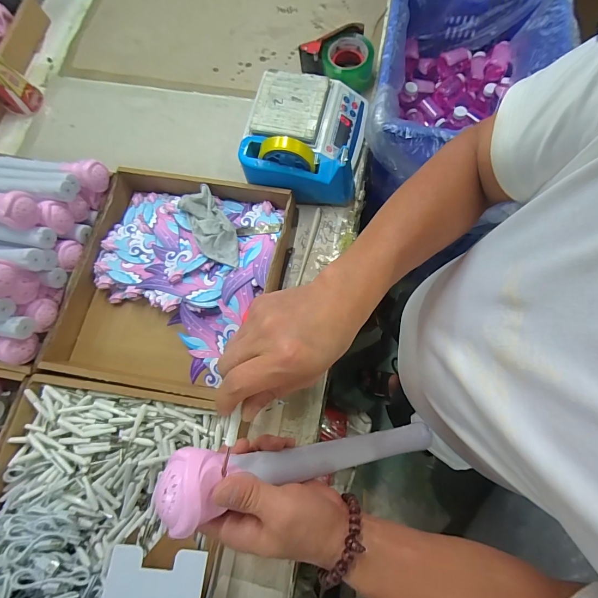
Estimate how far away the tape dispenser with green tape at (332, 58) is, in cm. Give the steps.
Edge pixels: (299, 58), (374, 58)
Actual span ≈ 16.0 cm
Span in pixels = 374 - 299 = 75 px
Focal length ≈ 330 px
Distance = focal length · actual span / span in pixels = 330 · 16.0 / 75 = 70.4 cm
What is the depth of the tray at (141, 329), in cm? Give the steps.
Edge pixels: (217, 180), (131, 388)
Actual span ≈ 40.3 cm
Span in pixels = √((217 - 131)² + (388 - 180)²) = 225 px
Distance = focal length · actual span / span in pixels = 330 · 40.3 / 225 = 59.1 cm
